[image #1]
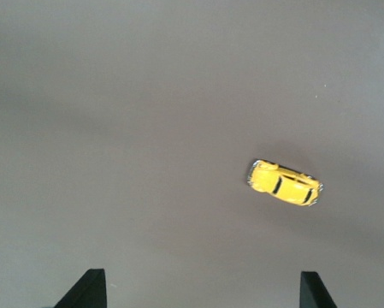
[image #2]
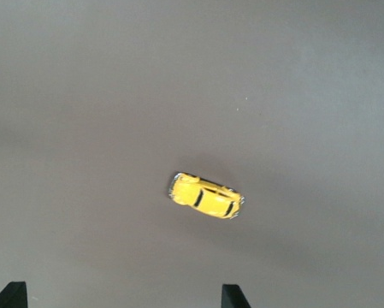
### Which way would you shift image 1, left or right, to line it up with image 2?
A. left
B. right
A.

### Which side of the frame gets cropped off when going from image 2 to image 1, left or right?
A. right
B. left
A.

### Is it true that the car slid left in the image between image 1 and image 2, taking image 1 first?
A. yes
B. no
A.

